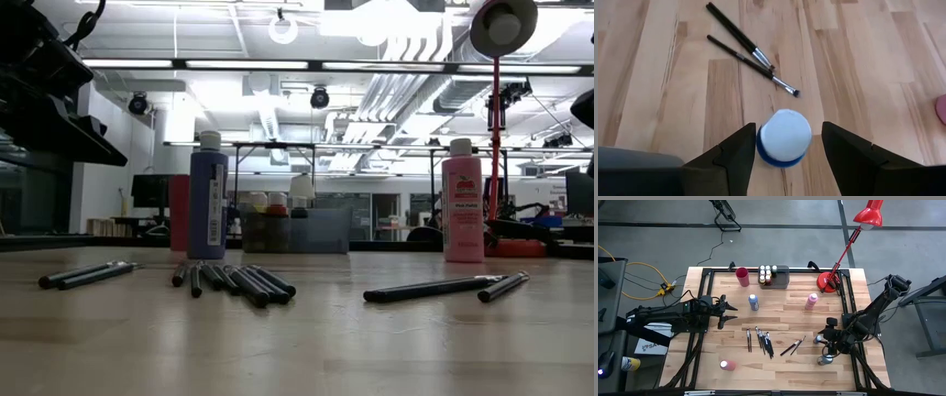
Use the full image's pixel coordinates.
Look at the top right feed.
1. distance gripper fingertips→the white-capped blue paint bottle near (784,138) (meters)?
0.021
